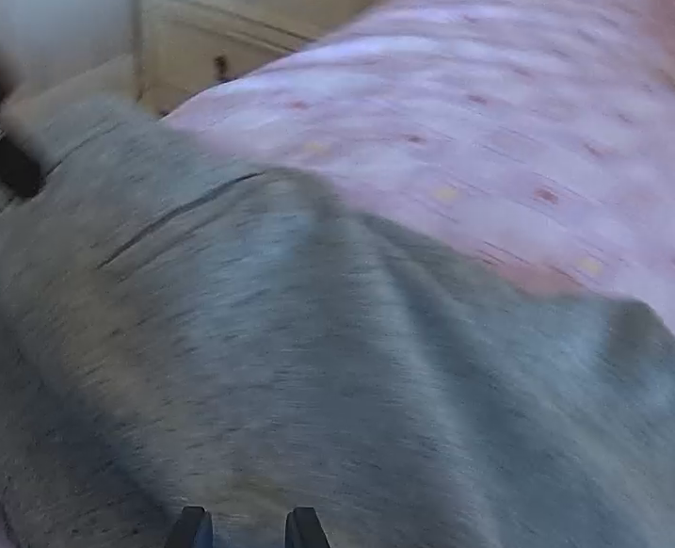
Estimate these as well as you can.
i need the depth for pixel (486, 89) Pixel (486, 89) sits about 39.0 cm away.
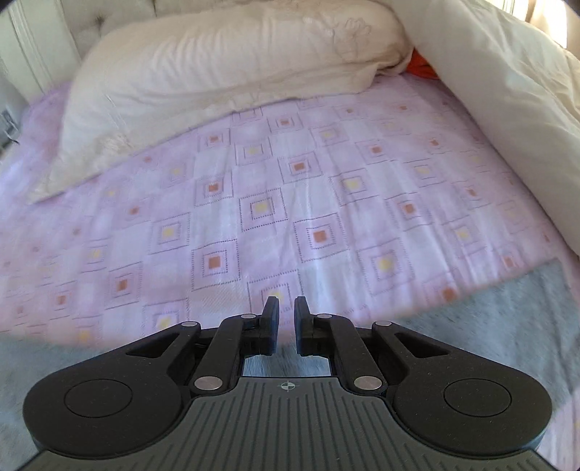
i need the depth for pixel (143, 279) Pixel (143, 279) sits about 19.1 cm away.
